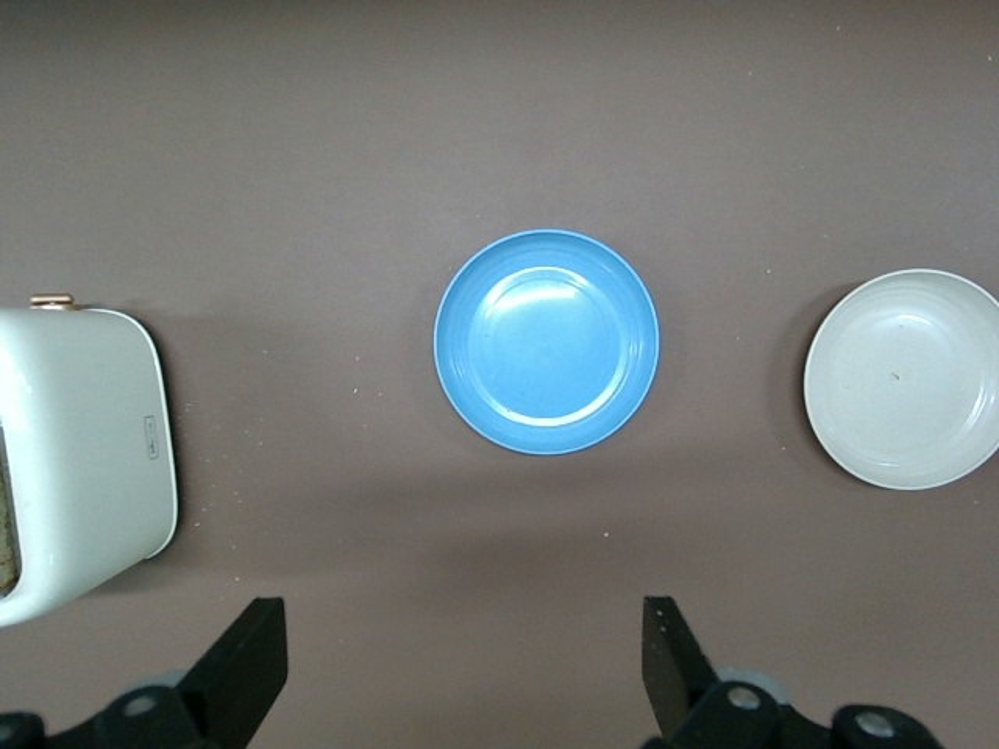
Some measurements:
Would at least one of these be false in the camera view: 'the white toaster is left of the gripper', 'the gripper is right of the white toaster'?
no

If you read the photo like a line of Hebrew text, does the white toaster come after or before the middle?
after

